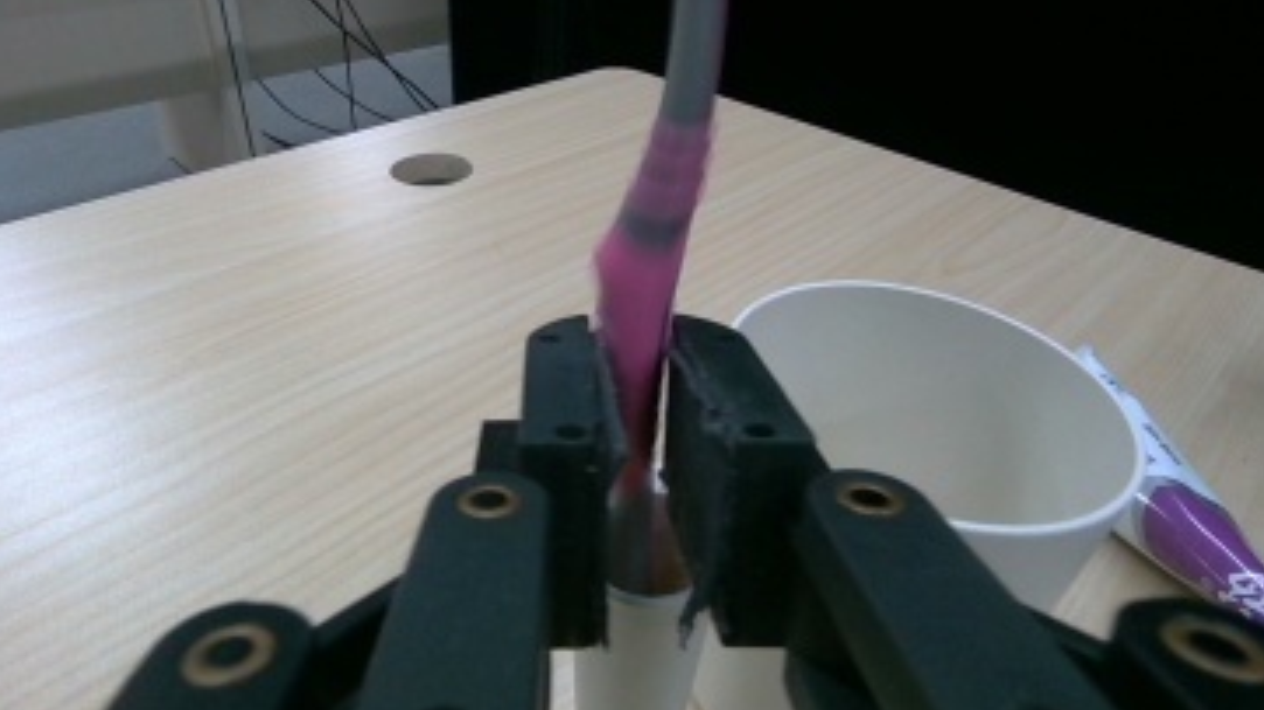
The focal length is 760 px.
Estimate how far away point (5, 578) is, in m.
0.215
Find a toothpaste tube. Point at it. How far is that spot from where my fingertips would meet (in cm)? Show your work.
Where the fingertips would meet: pixel (635, 376), depth ≈ 11.4 cm
Toothpaste tube: pixel (1174, 526), depth ≈ 21.2 cm
Ahead = object depth - fingertip depth = 21.2 - 11.4 = 9.8 cm
Right of the fingertips ≈ 16.0 cm
Down from the fingertips ≈ 4.9 cm
Distance = √(ahead² + right² + down²) = √(9.8² + 16.0² + 4.9²) = 19.4 cm
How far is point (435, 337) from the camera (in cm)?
31.9
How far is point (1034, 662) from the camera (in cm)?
5.0
